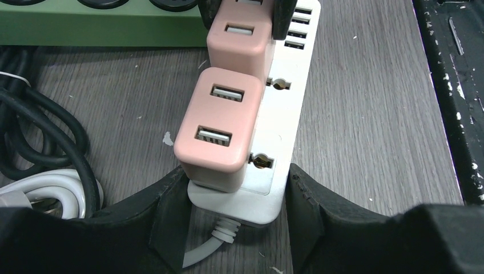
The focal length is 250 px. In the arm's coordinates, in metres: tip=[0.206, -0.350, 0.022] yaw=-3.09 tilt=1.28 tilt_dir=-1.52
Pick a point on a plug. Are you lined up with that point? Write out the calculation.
Plug: at (216, 132)
Going straight down, the gripper lands at: (237, 168)
Offset right in the image ≈ -0.004 m
Offset up in the image ≈ -0.007 m, after correcting for the viewing angle (in raw pixels, the point is above the landing spot)
Image right, in the arm's axes = (cos(yaw), sin(yaw)) = (cos(-3.09), sin(-3.09)) = (-0.999, -0.052)
Image up, in the arm's axes = (-sin(yaw), cos(yaw)) = (0.052, -0.999)
Move = offset right · image right + offset up · image up = -0.004 · (-0.999, -0.052) + (-0.007) · (0.052, -0.999) = (0.004, 0.007) m
New position = tip + move = (0.206, -0.350) + (0.004, 0.007) = (0.210, -0.343) m
Length of the move = √(0.004² + 0.007²) = 0.008 m
Lined up (within 0.02 m)? 0.008 < 0.02, so yes
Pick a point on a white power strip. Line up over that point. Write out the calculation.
White power strip: at (251, 205)
Going straight down, the gripper lands at: (237, 168)
Offset right in the image ≈ 0.008 m
Offset up in the image ≈ -0.025 m
Image right, in the arm's axes = (cos(yaw), sin(yaw)) = (cos(-3.09), sin(-3.09)) = (-0.999, -0.052)
Image up, in the arm's axes = (-sin(yaw), cos(yaw)) = (0.052, -0.999)
Move = offset right · image right + offset up · image up = 0.008 · (-0.999, -0.052) + (-0.025) · (0.052, -0.999) = (-0.009, 0.025) m
New position = tip + move = (0.206, -0.350) + (-0.009, 0.025) = (0.197, -0.325) m
Length of the move = √((-0.009)² + 0.025²) = 0.027 m
Lined up already (within 0.02 m)? 0.027 ≥ 0.02, so no
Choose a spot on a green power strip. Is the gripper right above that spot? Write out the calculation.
Green power strip: at (54, 22)
Going straight down, the gripper lands at: (237, 168)
Offset right in the image ≈ -0.113 m
Offset up in the image ≈ 0.084 m
Image right, in the arm's axes = (cos(yaw), sin(yaw)) = (cos(-3.09), sin(-3.09)) = (-0.999, -0.052)
Image up, in the arm's axes = (-sin(yaw), cos(yaw)) = (0.052, -0.999)
Move = offset right · image right + offset up · image up = -0.113 · (-0.999, -0.052) + 0.084 · (0.052, -0.999) = (0.117, -0.078) m
New position = tip + move = (0.206, -0.350) + (0.117, -0.078) = (0.323, -0.428) m
Length of the move = √(0.117² + (-0.078)²) = 0.141 m
Lined up (within 0.02 m)? 0.141 ≥ 0.02, so no
